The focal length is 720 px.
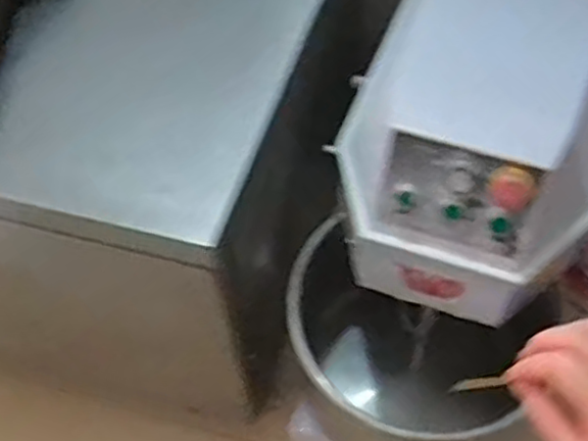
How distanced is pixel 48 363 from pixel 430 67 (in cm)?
89.8

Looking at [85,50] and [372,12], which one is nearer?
[85,50]

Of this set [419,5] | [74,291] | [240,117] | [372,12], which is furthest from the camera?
[372,12]

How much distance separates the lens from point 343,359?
1331 millimetres

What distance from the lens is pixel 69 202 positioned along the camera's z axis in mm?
887

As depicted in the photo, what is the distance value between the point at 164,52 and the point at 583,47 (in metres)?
0.585

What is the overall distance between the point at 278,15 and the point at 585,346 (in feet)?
2.358

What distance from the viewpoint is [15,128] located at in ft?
3.088

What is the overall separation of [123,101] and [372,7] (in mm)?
647

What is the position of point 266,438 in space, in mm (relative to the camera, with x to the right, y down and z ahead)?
(-54, 438, 1445)

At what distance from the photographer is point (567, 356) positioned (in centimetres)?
45.5

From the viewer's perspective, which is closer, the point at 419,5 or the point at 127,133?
the point at 127,133

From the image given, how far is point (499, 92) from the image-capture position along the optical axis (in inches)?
39.80

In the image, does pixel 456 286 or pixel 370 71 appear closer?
pixel 456 286

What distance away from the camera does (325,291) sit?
133.5 cm

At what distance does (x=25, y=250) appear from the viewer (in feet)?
3.841

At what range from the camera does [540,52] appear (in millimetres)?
998

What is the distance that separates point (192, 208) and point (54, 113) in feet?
0.752

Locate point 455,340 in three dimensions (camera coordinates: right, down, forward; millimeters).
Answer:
(296, 219, 1293)

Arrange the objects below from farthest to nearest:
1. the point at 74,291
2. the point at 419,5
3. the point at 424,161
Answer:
the point at 74,291 → the point at 419,5 → the point at 424,161

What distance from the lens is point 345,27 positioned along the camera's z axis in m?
1.419

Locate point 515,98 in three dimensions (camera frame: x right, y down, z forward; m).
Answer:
(0.313, -0.173, 0.998)

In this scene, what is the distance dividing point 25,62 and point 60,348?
580 millimetres
